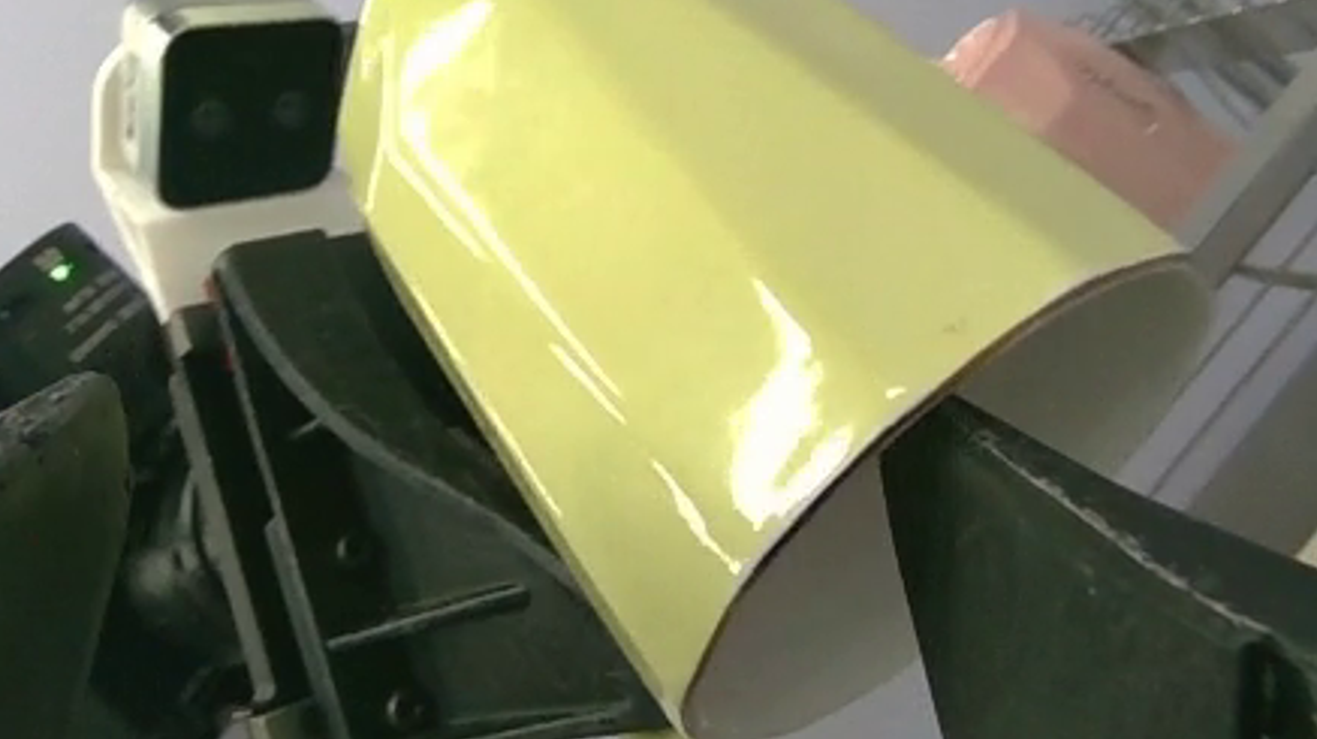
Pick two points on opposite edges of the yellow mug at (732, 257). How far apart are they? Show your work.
Actual span ≈ 7.0 cm
Edge pixels: (483, 424), (972, 97)
Span in the image = sqrt((972 - 483)^2 + (424 - 97)^2) = 588 px
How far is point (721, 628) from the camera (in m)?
0.132
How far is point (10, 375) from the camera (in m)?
0.307
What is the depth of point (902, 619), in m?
0.177
